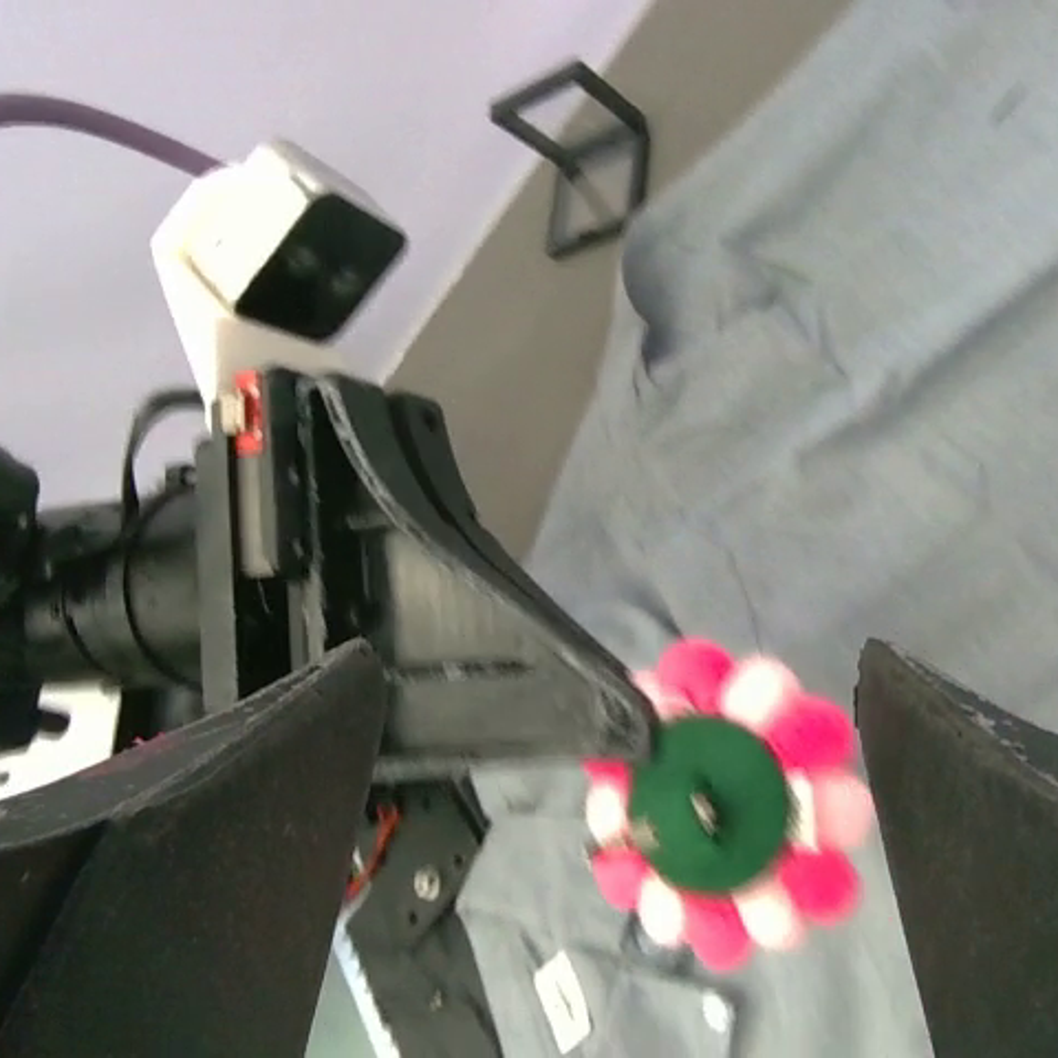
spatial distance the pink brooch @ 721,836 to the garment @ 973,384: 25.1 centimetres
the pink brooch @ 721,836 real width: 5.3 centimetres
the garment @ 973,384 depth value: 36.5 centimetres
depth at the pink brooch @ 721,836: 18.9 centimetres
